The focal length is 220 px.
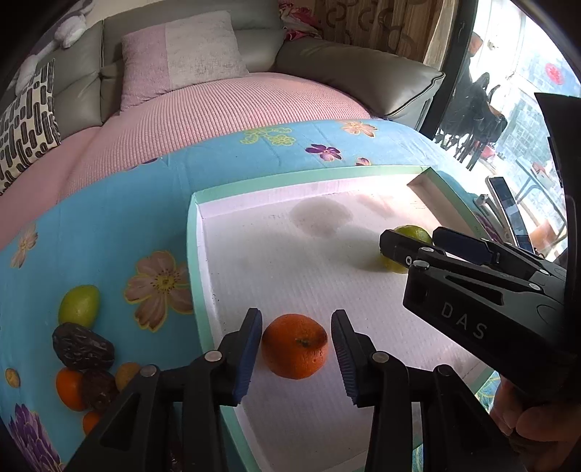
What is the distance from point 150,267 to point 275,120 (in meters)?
0.326

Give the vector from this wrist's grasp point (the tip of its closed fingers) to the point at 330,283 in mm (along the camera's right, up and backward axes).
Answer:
(28, 14, -39)

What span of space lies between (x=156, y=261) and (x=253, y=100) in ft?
1.243

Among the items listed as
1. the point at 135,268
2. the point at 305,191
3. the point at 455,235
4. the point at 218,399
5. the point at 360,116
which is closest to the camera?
the point at 218,399

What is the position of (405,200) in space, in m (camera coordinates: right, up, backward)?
(0.132, 0.066, -0.237)

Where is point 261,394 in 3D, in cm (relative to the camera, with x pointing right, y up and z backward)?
(-2.1, -8.8, -12.1)

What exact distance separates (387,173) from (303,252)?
0.484 ft

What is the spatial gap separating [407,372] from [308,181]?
18.4 centimetres

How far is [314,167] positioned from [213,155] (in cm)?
13.1

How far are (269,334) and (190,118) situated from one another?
403 mm

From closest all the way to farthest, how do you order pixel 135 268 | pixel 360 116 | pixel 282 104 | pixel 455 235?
pixel 455 235, pixel 135 268, pixel 282 104, pixel 360 116

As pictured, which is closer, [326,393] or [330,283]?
[326,393]

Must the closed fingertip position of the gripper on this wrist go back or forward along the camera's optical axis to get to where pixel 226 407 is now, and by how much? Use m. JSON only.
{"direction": "back", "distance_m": 0.036}

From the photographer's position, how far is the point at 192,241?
14.8cm

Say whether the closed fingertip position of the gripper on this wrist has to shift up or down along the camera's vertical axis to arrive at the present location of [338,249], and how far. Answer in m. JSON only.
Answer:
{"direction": "up", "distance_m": 0.040}

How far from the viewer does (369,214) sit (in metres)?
0.216

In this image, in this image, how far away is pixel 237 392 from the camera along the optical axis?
0.064 m

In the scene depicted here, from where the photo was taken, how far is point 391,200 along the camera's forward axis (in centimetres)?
23.2

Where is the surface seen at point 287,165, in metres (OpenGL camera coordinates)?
(-0.008, 0.108, -0.250)

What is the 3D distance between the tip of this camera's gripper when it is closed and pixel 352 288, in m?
0.060

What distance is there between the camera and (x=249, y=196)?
0.632ft

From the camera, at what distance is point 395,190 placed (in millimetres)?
245

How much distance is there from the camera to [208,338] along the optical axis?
11.5cm

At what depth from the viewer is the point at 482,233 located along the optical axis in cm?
19.3

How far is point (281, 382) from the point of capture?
4.99 inches

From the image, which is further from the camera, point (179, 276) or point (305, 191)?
point (305, 191)

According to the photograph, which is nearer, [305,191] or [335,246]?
[335,246]
